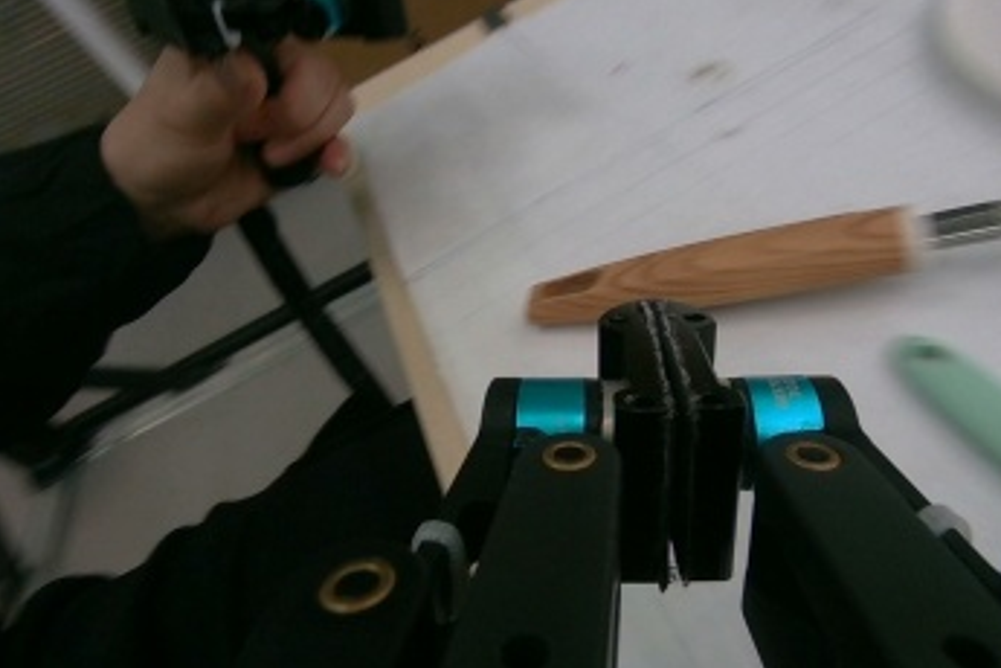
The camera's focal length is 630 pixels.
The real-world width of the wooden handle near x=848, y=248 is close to 2.1 cm.
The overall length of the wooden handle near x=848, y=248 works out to 11.9 cm.
